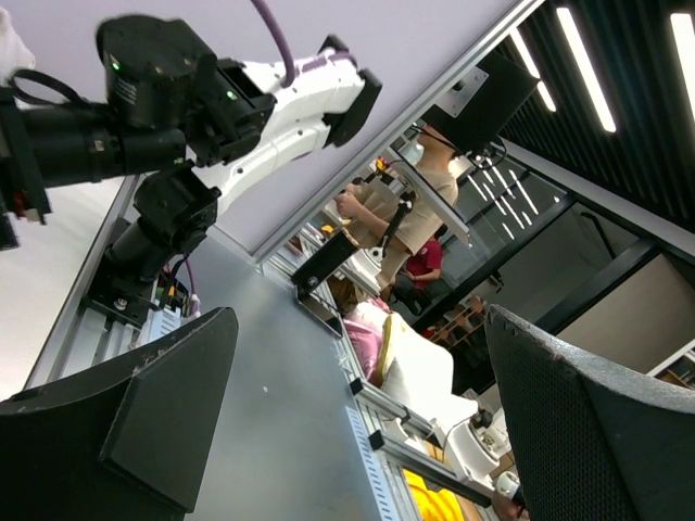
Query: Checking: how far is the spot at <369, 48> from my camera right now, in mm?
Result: 773
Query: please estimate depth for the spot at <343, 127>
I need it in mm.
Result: 580
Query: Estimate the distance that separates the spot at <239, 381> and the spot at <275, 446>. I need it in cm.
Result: 9.5
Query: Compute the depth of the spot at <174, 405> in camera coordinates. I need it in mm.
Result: 102
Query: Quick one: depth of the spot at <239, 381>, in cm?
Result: 55.2
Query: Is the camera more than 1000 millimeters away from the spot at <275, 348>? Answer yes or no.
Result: no
